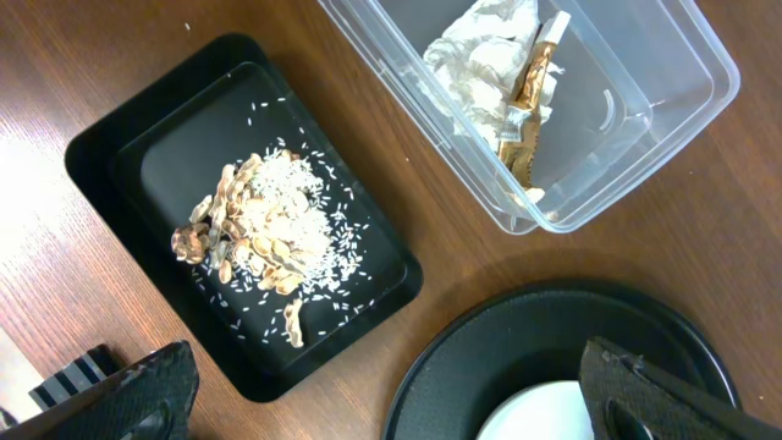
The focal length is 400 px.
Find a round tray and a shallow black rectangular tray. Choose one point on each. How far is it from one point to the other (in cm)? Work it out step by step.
Round tray: at (508, 347), depth ≈ 38.5 cm
Shallow black rectangular tray: at (148, 158), depth ≈ 35.8 cm
Difference in the image plane ≈ 38.1 cm
Depth difference = 38.5 - 35.8 = 2.7 cm
Distance = √(difference in the image plane² + depth difference²) = √(38.1² + 2.7²) = 38.2 cm
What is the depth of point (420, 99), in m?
0.362
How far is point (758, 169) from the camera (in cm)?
40.2
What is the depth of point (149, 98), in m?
0.334
